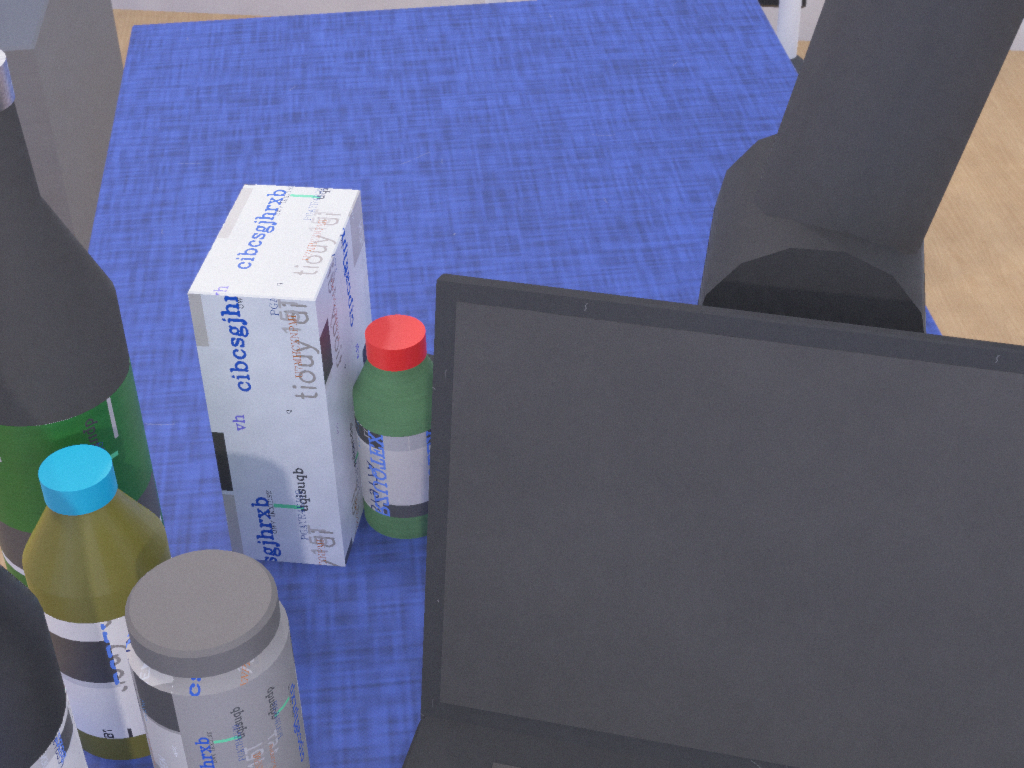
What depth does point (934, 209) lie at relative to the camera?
0.684 m

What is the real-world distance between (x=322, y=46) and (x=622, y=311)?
0.746 meters

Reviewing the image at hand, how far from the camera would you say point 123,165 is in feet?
3.801

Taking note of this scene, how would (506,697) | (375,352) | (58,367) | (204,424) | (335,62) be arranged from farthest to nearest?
(335,62) > (204,424) > (375,352) > (506,697) > (58,367)

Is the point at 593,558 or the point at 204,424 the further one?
the point at 204,424

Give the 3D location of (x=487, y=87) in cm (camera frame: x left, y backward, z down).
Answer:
(1.9, -124.6, -23.3)

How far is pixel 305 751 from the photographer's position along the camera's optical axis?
0.670 metres

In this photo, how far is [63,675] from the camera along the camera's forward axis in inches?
27.46

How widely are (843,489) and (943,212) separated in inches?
82.37

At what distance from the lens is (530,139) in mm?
1178

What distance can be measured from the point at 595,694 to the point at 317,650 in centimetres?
15.2

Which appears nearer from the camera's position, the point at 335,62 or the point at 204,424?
the point at 204,424

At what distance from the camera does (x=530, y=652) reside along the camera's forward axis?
70.0cm

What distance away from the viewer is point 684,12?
4.425 ft

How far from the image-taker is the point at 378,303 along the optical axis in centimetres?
101.1

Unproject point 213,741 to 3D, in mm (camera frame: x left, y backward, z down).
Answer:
(116, -619, 139)

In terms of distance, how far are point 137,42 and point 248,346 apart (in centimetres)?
66.8
